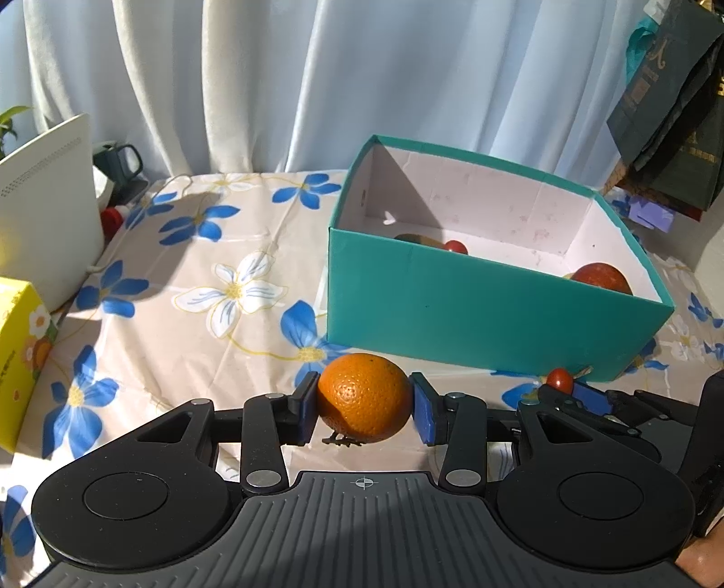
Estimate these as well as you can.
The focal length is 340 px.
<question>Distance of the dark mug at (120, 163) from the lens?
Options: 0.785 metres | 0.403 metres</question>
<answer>0.403 metres</answer>
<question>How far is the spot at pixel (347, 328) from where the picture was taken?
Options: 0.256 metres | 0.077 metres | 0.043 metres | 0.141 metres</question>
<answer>0.256 metres</answer>
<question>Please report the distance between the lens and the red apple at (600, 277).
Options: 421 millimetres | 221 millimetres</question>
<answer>221 millimetres</answer>
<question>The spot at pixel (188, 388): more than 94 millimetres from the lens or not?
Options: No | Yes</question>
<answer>Yes</answer>
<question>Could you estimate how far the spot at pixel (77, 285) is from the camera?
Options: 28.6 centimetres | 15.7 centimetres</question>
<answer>28.6 centimetres</answer>
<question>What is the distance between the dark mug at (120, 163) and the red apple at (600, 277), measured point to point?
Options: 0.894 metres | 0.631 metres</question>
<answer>0.631 metres</answer>
